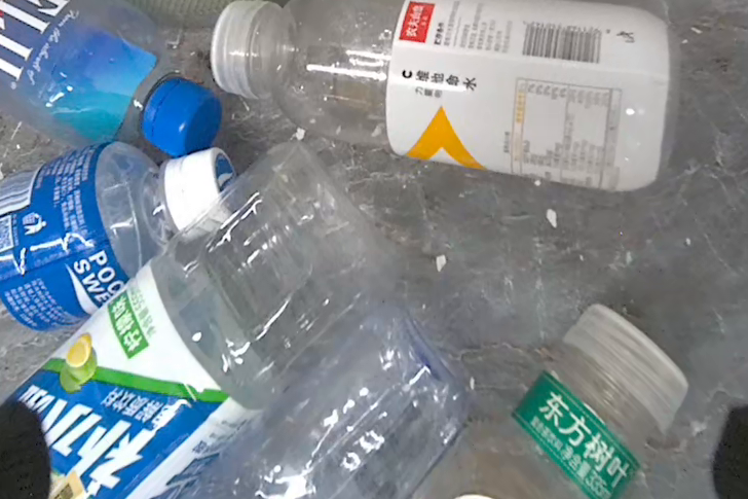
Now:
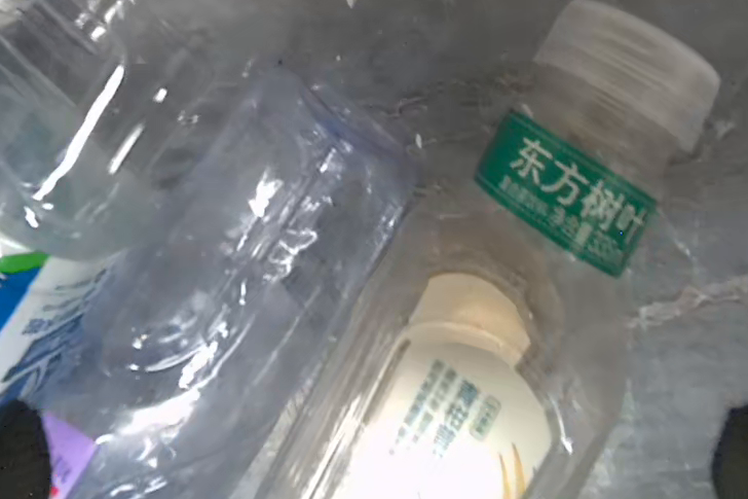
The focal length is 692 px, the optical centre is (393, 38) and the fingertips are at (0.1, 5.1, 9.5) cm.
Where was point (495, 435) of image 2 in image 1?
out of view
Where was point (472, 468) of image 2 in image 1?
out of view
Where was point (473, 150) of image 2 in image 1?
[511, 399]
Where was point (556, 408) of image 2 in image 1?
out of view
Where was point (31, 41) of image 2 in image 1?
[253, 251]
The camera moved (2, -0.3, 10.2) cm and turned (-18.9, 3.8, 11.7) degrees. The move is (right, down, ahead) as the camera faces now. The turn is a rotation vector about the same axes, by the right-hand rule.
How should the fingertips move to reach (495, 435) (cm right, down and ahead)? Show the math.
Same point in image 1: out of view, so can't triangulate
Estimated depth: about 13.9 cm
Right of the camera: about 2.1 cm
Down from the camera: about 7.4 cm
From the fingertips = (right, down, depth) - fingertips = (2.1, 7.4, 13.9) - (0.1, 5.1, 9.5) = (2.0, 2.3, 4.4) cm
Would closing now pinch that exact spot? no
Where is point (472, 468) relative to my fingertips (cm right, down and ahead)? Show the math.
Same point in image 1: out of view, so can't triangulate
Estimated depth: about 13.8 cm
Right of the camera: about 1.6 cm
Down from the camera: about 8.0 cm
From the fingertips = (right, down, depth) - fingertips = (1.6, 8.0, 13.8) - (0.1, 5.1, 9.5) = (1.5, 2.9, 4.3) cm
Would closing now pinch that exact spot? no
